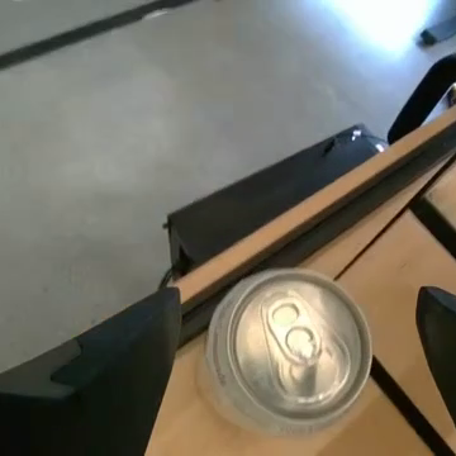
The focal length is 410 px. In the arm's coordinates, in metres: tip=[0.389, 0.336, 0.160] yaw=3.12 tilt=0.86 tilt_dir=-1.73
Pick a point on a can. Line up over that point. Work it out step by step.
Can: pixel (289, 345)
Going straight down, the gripper lands at: (268, 340)
Error right in the picture: about 0.007 m
Error up in the picture: about -0.001 m
Picture right, in the arm's axes = (cos(yaw), sin(yaw)) = (cos(3.12), sin(3.12)) = (-1.000, 0.022)
Picture up, in the arm's axes = (-sin(yaw), cos(yaw)) = (-0.022, -1.000)
Move = error right * picture right + error up * picture up = 0.007 * (-1.000, 0.022) + (-0.001) * (-0.022, -1.000) = (-0.007, 0.001) m
Goal = tip + move = (0.389, 0.336) + (-0.007, 0.001) = (0.382, 0.337) m
Distance to move = sqrt((-0.007)^2 + 0.001^2) = 0.007 m
Lined up before moving (within 0.02 m)? 0.007 < 0.02, so yes
